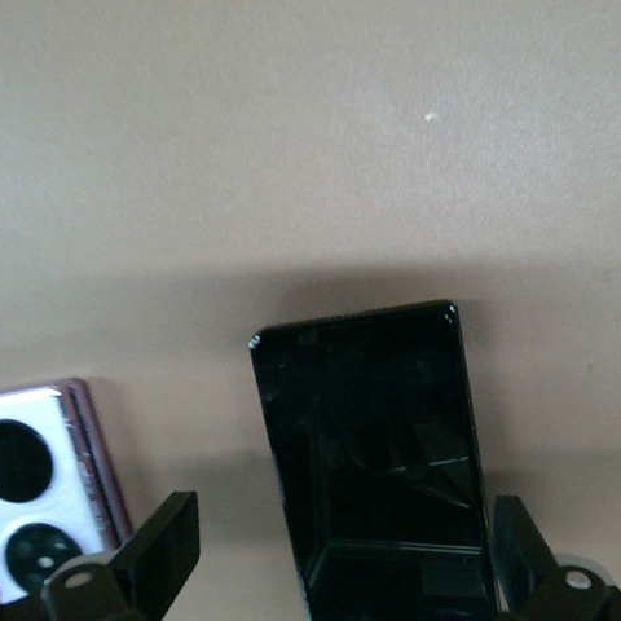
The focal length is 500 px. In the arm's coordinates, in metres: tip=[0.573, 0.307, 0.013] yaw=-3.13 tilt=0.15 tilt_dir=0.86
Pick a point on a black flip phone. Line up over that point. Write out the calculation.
Black flip phone: pixel (365, 393)
Where the gripper would land: (350, 495)
Gap right in the image ≈ 0.006 m
Gap up in the image ≈ 0.036 m
Image right, in the arm's axes = (cos(yaw), sin(yaw)) = (cos(-3.13), sin(-3.13)) = (-1.000, -0.012)
Image up, in the arm's axes = (-sin(yaw), cos(yaw)) = (0.012, -1.000)
Move = gap right × image right + gap up × image up = 0.006 × (-1.000, -0.012) + 0.036 × (0.012, -1.000) = (-0.006, -0.036) m
Target = tip + move = (0.573, 0.307) + (-0.006, -0.036) = (0.567, 0.271) m
Distance to move = √((-0.006)² + (-0.036)²) = 0.036 m
Lined up to begin with (within 0.02 m)? 0.036 ≥ 0.02, so no
